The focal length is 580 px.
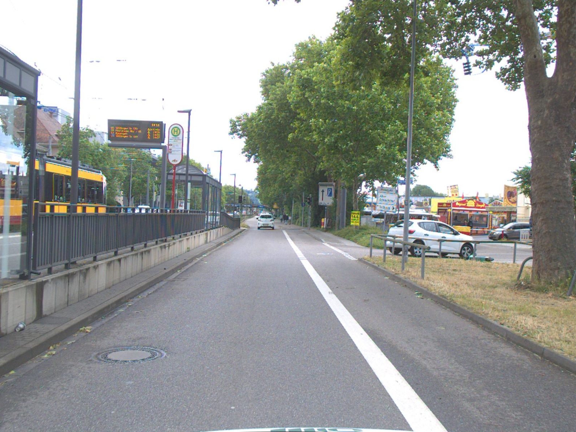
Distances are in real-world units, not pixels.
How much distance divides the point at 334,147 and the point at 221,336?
30.2 meters

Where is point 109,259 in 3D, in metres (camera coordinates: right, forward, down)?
(-3.41, 11.10, 0.79)

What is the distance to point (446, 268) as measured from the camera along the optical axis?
16.5 metres

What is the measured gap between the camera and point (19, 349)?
6029 millimetres

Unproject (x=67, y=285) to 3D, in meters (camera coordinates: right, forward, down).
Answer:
(-3.21, 8.47, 0.96)

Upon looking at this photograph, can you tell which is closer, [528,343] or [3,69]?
[3,69]

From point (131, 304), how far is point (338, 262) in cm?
1014

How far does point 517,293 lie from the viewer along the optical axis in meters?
11.2

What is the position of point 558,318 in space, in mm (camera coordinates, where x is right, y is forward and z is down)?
(3936, 8489, 1416)

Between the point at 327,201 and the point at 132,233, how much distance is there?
40.7 metres

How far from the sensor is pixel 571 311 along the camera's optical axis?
359 inches

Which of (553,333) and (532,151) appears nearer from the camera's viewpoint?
(553,333)

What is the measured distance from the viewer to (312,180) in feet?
209

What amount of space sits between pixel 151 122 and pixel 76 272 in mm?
9290

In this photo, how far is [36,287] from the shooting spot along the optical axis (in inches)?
286

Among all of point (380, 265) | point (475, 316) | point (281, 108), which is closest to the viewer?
point (475, 316)

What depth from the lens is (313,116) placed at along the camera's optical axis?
3810 centimetres

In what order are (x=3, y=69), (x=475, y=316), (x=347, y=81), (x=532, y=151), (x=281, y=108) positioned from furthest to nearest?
(x=281, y=108) > (x=347, y=81) > (x=532, y=151) > (x=475, y=316) > (x=3, y=69)

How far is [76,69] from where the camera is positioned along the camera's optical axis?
9.49 meters

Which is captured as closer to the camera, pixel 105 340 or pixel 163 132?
pixel 105 340

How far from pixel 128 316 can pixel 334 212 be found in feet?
142

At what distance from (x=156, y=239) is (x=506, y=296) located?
9.09 meters

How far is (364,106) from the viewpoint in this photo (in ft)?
114
